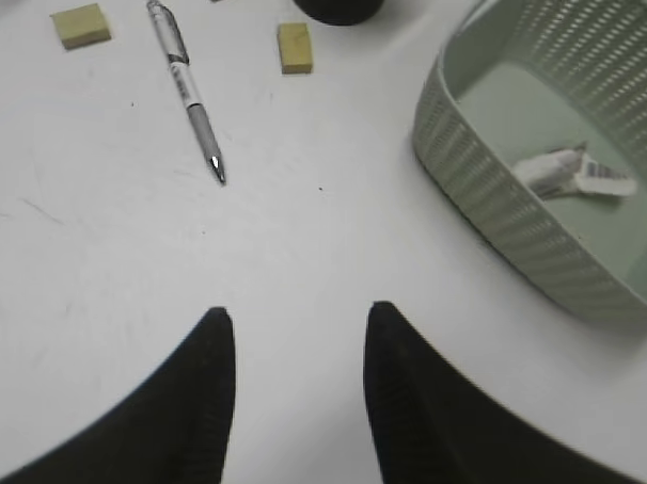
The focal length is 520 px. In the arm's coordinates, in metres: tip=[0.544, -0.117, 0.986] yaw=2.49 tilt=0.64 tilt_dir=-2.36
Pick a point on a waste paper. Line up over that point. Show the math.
Waste paper: at (561, 174)
Where the gripper would land: (260, 345)
Error right in the picture ≈ 0.195 m
Error up in the picture ≈ 0.110 m
Picture right, in the arm's axes = (cos(yaw), sin(yaw)) = (cos(2.49), sin(2.49)) = (-0.795, 0.606)
Picture up, in the arm's axes = (-sin(yaw), cos(yaw)) = (-0.606, -0.795)
Move = error right * picture right + error up * picture up = 0.195 * (-0.795, 0.606) + 0.110 * (-0.606, -0.795) = (-0.222, 0.031) m
Goal = tip + move = (0.544, -0.117) + (-0.222, 0.031) = (0.322, -0.086) m
Distance to move = sqrt((-0.222)^2 + 0.031^2) = 0.224 m
Lined up already (within 0.02 m)? 0.224 >= 0.02, so no
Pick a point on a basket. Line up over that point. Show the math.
Basket: at (475, 191)
Where the gripper would land: (260, 345)
Error right in the picture ≈ 0.125 m
Error up in the picture ≈ 0.089 m
Picture right, in the arm's axes = (cos(yaw), sin(yaw)) = (cos(2.49), sin(2.49)) = (-0.795, 0.606)
Picture up, in the arm's axes = (-sin(yaw), cos(yaw)) = (-0.606, -0.795)
Move = error right * picture right + error up * picture up = 0.125 * (-0.795, 0.606) + 0.089 * (-0.606, -0.795) = (-0.153, 0.005) m
Goal = tip + move = (0.544, -0.117) + (-0.153, 0.005) = (0.391, -0.112) m
Distance to move = sqrt((-0.153)^2 + 0.005^2) = 0.153 m
Lined up already (within 0.02 m)? 0.153 >= 0.02, so no
